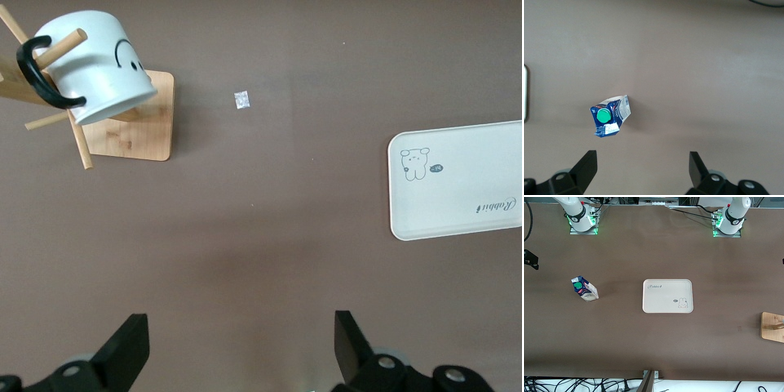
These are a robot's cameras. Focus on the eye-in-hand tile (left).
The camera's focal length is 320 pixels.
### Estimate the true distance between the spot at pixel [29, 170] and the small scrap @ [241, 100]. Reply in plain English.
The real-world distance between the spot at pixel [29, 170] and the small scrap @ [241, 100] is approximately 41.7 centimetres.

### Please report the distance between the lens and the spot at pixel [29, 170]. Reply in plain English.
The estimated depth of the spot at pixel [29, 170] from the camera is 58.5 centimetres.

### Are the camera and the spot at pixel [342, 236] less than 50 centimetres apart? Write 1 for yes and 0 for no.
0

### Compute the depth of the small scrap @ [241, 100] in camera coordinates. Reply in plain English.
The small scrap @ [241, 100] lies at roughly 58.7 centimetres from the camera.

### 20 centimetres: is the spot at pixel [121, 105] farther than that from the camera? Write 1 for yes and 0 for no.
1

